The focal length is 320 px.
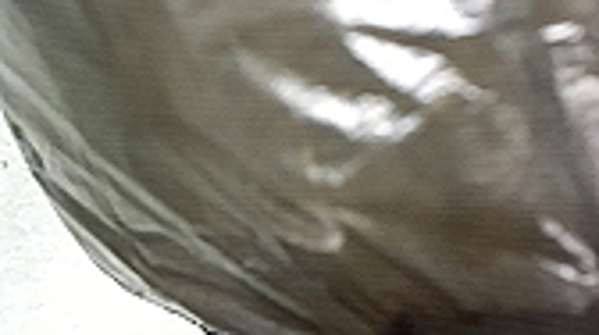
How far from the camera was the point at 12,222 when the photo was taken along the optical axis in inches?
23.63

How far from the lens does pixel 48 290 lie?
2.010 feet

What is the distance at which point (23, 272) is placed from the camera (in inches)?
23.63

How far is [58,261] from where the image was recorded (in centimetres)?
62.2

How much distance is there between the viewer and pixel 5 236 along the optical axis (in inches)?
23.41

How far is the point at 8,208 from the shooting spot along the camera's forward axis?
0.596m
